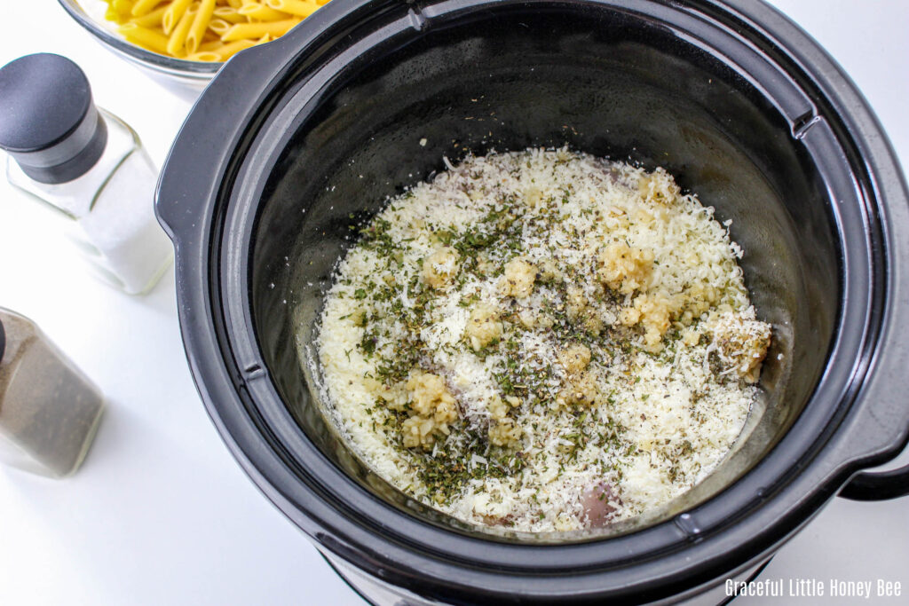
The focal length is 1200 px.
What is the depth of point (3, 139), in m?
0.53
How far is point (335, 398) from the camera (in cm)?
54.9
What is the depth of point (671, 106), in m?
0.56
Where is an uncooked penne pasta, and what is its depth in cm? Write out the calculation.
Pixel: (258, 29)
Edges: (221, 36), (299, 22)
Span in the image = sqrt((299 - 221)**2 + (36 - 22)**2) = 79 px
Actual span ~ 4.2 cm
Depth = focal length * actual span / span in the image = 1200 * 4.2 / 79 = 63.8 cm
